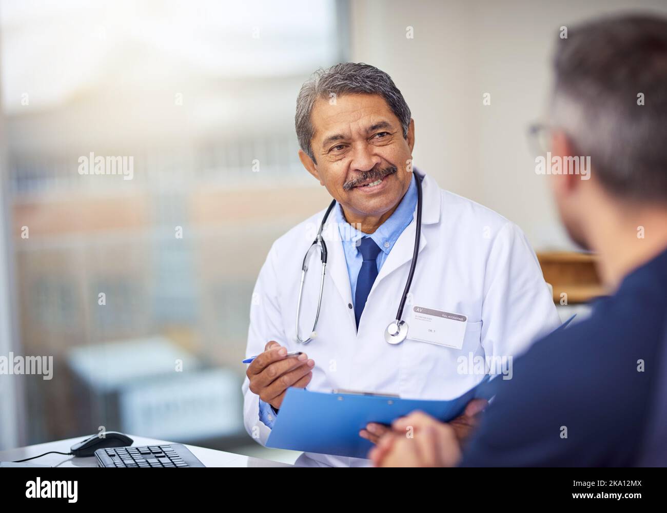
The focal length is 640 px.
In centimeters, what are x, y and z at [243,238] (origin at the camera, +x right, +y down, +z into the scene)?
(-40, -8, 289)

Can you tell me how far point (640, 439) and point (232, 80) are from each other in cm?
247

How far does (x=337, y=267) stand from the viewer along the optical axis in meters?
1.52

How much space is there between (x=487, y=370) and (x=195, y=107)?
191 cm

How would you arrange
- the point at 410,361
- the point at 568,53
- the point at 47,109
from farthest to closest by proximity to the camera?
the point at 47,109 > the point at 410,361 > the point at 568,53

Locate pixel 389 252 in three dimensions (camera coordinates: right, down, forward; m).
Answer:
(0.13, -0.01, 1.48)

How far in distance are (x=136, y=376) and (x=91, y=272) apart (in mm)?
497

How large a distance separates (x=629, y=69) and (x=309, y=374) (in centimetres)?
86

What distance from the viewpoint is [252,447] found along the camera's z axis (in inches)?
118

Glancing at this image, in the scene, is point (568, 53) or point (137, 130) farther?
point (137, 130)

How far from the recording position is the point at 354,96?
4.66 ft

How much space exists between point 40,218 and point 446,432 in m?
2.24

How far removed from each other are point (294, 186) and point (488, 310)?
5.47 feet

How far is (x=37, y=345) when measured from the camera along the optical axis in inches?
104

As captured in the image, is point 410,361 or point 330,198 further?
point 330,198

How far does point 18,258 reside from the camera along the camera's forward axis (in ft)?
8.54

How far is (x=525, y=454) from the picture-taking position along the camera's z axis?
72 centimetres

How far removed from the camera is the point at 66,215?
2664mm

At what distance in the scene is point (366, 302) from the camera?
1.45 metres

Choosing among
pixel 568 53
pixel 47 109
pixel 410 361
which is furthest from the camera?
pixel 47 109

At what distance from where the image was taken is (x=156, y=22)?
2686mm

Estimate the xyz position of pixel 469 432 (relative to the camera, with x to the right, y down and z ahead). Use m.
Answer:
(0.23, 0.30, 1.07)

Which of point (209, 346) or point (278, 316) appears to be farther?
point (209, 346)
